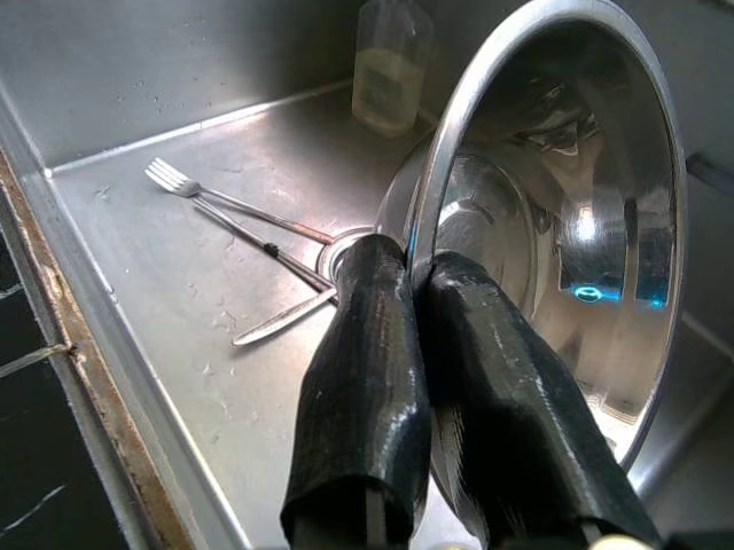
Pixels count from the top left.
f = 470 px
The camera's distance to the spot at [290, 144] comes out to 53 cm.
The camera is separated from the spot at [601, 222] by 18 cm.
In this image, the depth of the fork at [178, 181] is roughly 46 cm.
Between the spot at [656, 215] and the spot at [477, 295], the one that comes first in depth is the spot at [477, 295].
The range from the camera to the spot at [92, 47] is 39 cm.
A string stretched from the spot at [92, 47] to the fork at [178, 181] would measure 13 cm.
The spot at [126, 340] lies at roughly 35 cm from the camera.
